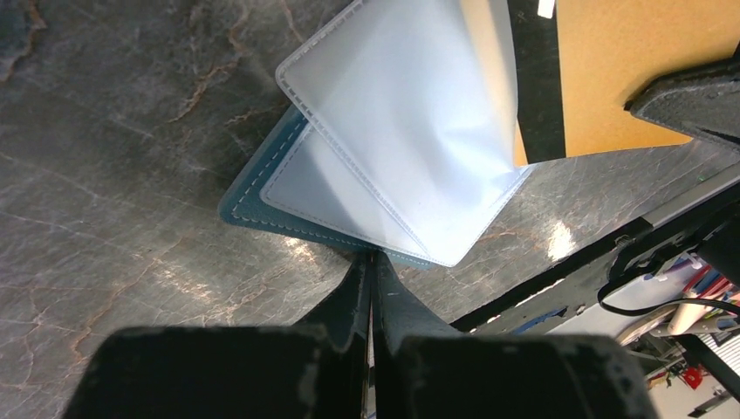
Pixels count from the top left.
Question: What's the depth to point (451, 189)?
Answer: Roughly 129 millimetres.

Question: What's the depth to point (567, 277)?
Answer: Roughly 278 millimetres.

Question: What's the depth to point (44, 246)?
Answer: Roughly 90 millimetres.

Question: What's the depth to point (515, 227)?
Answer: Roughly 187 millimetres.

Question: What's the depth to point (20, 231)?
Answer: Roughly 85 millimetres.

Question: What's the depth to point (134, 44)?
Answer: Roughly 69 millimetres.

